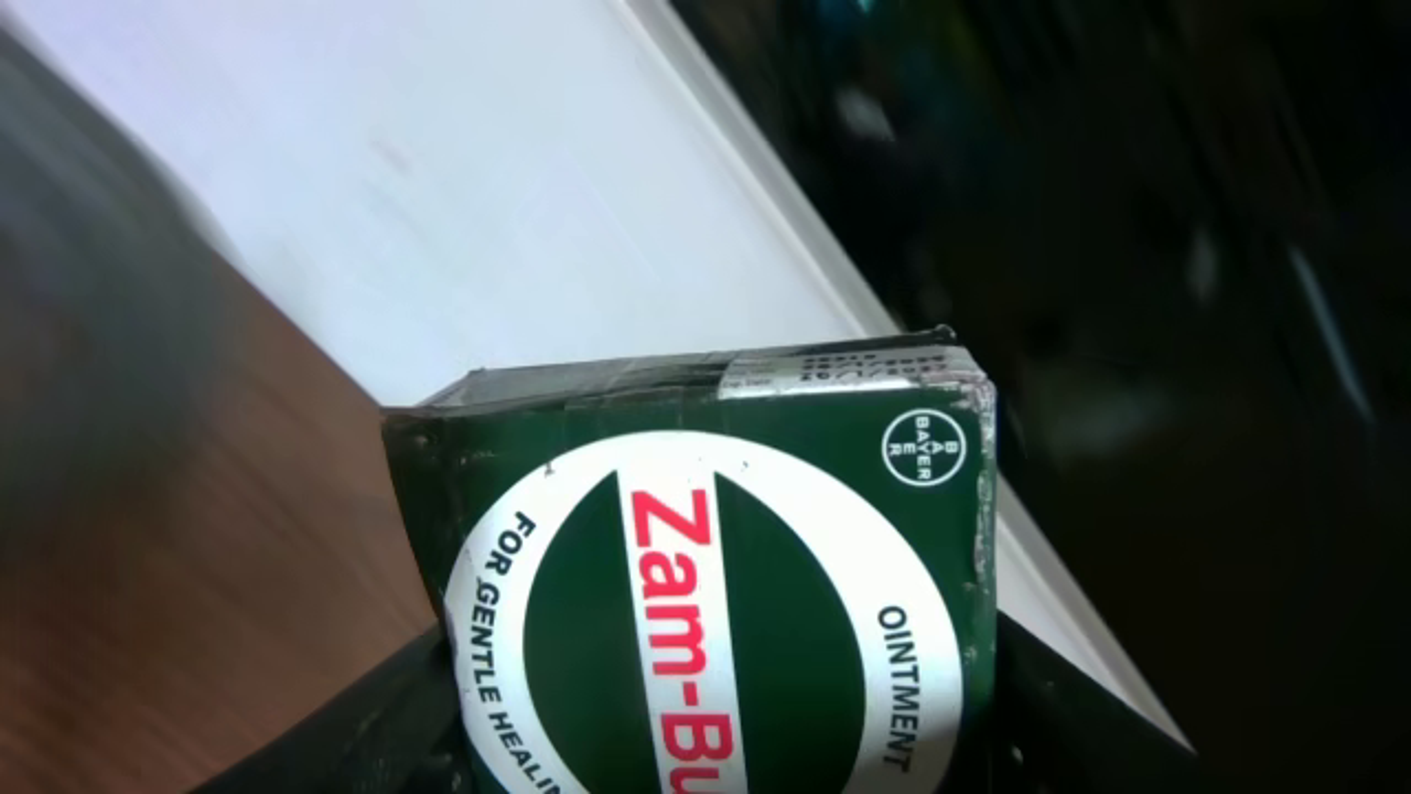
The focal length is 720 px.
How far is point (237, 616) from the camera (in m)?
0.423
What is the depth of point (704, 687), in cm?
7.9
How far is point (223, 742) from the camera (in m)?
0.386
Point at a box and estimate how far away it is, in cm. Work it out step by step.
Location: (702, 519)
Edge pixels: (426, 583), (989, 560)
Size in pixels = sqrt((989 - 426)**2 + (583 - 560)**2) = 563 px
Actual size ~ 6.1 cm
Depth = focal length * actual size / size in pixels = 720 * 6.1 / 563 = 7.8 cm
